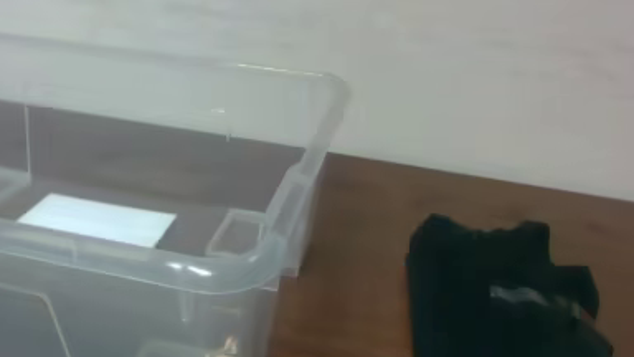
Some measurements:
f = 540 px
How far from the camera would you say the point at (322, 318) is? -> Its depth is about 37.0 cm.
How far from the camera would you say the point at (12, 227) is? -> Its depth is about 19.8 cm.
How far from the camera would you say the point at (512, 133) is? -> Its depth is about 59.4 cm.
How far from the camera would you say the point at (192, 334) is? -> Its depth is about 20.8 cm.
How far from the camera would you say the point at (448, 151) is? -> Its depth is about 61.4 cm.
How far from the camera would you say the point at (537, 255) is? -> Its depth is about 39.6 cm.
